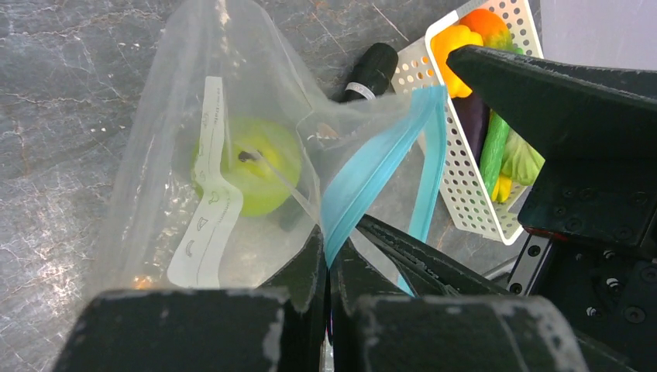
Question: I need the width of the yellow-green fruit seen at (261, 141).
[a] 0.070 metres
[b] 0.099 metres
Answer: a

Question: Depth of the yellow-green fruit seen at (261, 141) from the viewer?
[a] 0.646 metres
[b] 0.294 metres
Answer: b

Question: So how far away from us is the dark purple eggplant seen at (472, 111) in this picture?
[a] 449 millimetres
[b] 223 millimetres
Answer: a

